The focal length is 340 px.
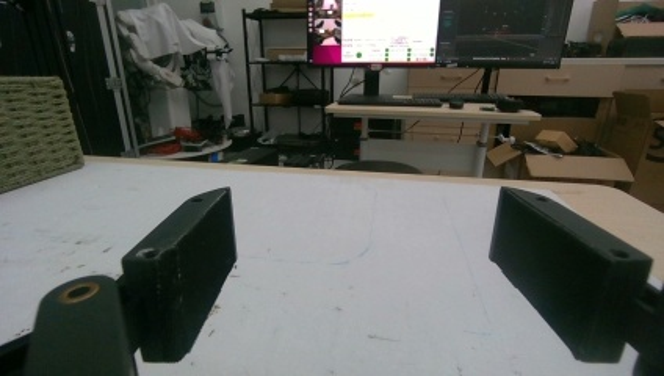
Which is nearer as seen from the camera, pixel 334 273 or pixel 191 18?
pixel 334 273

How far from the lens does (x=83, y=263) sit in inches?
9.54

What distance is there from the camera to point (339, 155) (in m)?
2.958

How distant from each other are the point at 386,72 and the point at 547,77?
1.133m

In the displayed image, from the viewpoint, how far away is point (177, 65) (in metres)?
2.774

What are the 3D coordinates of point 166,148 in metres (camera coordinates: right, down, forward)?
(-1.232, -0.293, 2.536)

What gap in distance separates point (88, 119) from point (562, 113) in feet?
9.527

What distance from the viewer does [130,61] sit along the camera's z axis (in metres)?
2.511

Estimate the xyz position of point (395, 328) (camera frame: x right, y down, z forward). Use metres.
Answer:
(0.034, 0.076, 0.184)

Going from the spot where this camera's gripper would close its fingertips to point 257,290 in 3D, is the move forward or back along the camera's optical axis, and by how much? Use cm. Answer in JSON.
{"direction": "forward", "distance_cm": 10.1}

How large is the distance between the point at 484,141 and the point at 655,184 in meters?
1.072

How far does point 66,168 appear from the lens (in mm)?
444

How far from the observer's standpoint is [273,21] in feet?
10.238

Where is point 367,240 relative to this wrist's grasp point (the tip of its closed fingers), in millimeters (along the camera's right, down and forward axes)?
(20, 36, 163)

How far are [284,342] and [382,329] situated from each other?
5.3cm

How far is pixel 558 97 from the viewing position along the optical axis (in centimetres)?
217.0

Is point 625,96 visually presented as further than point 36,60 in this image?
Yes

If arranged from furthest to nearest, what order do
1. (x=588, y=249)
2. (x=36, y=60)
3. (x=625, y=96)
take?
(x=625, y=96) → (x=36, y=60) → (x=588, y=249)

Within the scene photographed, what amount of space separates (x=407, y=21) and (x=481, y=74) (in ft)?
3.423

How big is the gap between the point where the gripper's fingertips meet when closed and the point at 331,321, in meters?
0.102

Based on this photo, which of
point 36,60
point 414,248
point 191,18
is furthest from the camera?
point 191,18

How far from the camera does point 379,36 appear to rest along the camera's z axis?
1551mm

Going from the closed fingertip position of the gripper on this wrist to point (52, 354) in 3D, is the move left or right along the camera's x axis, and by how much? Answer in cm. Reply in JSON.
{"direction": "left", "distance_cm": 4.6}

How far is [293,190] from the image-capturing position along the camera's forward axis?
38.4cm

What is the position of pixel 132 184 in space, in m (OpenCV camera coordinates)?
(-0.238, -0.004, 0.404)

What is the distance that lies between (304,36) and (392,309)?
10.665 ft

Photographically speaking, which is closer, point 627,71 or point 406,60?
point 406,60
